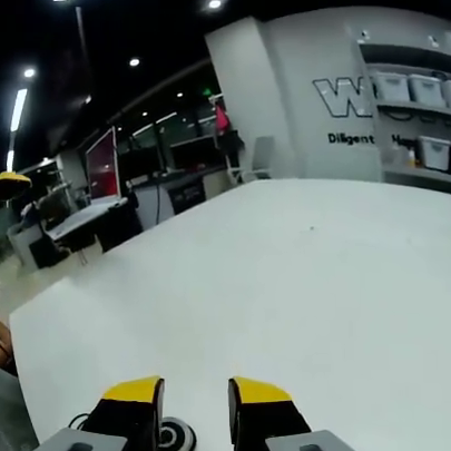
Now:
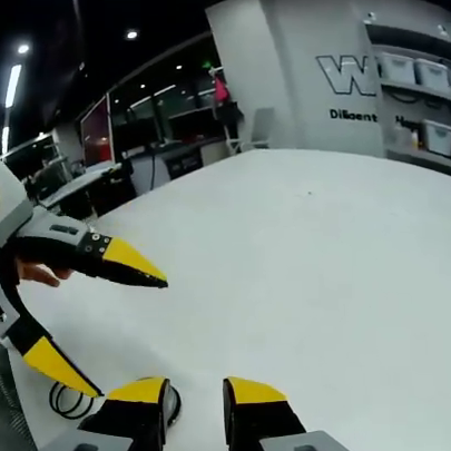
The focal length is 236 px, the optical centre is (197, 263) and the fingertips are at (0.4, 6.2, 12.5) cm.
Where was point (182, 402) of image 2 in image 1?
[196, 436]
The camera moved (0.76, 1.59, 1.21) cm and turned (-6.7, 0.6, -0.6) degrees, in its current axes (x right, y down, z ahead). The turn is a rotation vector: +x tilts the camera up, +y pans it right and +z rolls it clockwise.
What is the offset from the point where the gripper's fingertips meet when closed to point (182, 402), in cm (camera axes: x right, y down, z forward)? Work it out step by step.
In image 1: (196, 436)
Lens distortion: too large to triangulate
Estimated depth ≈ 16.0 cm
Right of the camera ≈ -1.1 cm
Down from the camera ≈ 10.7 cm
From the fingertips = (right, down, depth) - fingertips = (-1.1, 10.7, 16.0) - (0.4, 6.2, 12.5) = (-1.5, 4.5, 3.5) cm
Between the fingers? no
